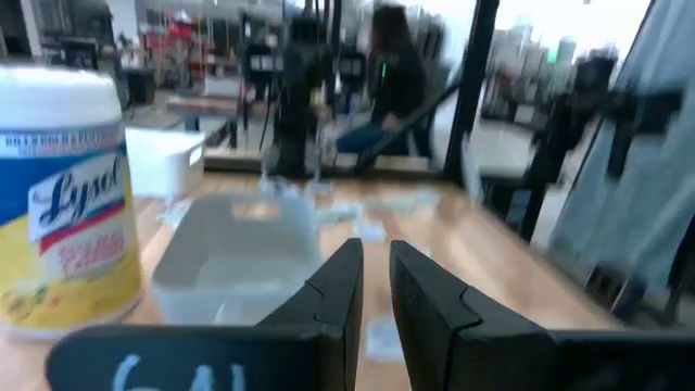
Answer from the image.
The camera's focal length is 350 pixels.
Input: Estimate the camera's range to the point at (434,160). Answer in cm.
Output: 82.3cm
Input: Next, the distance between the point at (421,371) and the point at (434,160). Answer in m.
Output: 0.776m
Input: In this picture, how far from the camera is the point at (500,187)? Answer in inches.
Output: 31.8in
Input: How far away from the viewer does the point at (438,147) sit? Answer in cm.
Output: 80.4cm
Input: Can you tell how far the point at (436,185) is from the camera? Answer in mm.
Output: 830mm
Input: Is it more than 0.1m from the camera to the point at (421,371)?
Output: No
